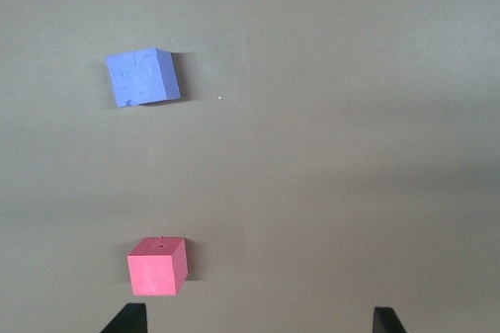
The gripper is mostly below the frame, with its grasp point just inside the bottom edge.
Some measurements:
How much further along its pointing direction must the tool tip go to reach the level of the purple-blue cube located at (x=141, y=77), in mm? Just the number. 296
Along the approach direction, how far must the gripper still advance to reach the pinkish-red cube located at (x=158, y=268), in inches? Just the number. 13.3
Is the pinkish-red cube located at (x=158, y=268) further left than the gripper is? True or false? True
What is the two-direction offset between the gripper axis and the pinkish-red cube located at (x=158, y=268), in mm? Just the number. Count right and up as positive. -158, -81
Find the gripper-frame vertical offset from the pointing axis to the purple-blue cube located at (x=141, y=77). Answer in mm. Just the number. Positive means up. 160
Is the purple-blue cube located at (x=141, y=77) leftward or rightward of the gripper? left
